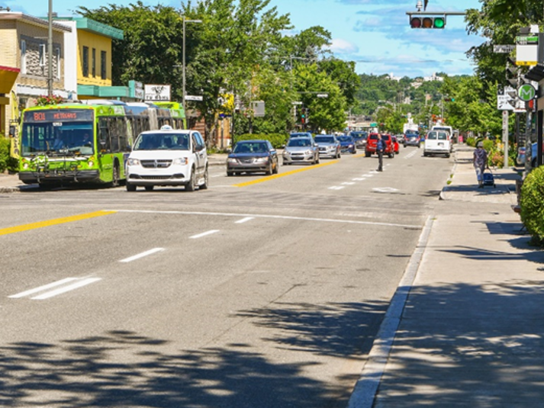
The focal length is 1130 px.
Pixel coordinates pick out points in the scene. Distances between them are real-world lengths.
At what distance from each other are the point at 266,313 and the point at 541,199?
628 centimetres

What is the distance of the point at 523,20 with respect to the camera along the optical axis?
11.3m

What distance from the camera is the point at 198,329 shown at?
391 inches

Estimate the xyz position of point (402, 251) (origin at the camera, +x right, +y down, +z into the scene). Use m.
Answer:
(2.08, 0.75, 17.96)

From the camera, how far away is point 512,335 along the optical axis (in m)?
9.38

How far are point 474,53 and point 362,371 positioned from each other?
4415 centimetres

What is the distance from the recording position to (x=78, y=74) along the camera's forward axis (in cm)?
6670

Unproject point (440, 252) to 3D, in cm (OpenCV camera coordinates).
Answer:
(254, 72, 1697)

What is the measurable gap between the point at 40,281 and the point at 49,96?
3435cm

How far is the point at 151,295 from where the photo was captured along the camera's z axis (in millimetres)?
12010

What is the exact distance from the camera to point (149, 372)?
7949 millimetres

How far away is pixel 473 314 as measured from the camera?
10517 mm

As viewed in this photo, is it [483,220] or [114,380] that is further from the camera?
[483,220]

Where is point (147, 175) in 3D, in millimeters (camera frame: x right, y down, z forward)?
(-3744, -873, 33858)

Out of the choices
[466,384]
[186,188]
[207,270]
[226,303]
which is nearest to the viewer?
[466,384]

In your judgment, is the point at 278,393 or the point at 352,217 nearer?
the point at 278,393

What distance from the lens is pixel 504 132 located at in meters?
52.4

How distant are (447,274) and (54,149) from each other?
24.3m

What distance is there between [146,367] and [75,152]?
93.9 feet

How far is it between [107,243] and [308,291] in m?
5.90

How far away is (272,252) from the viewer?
17.0 metres

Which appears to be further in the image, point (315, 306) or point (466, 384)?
point (315, 306)

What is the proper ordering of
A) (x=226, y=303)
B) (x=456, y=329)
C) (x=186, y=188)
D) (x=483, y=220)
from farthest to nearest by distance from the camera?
(x=186, y=188), (x=483, y=220), (x=226, y=303), (x=456, y=329)
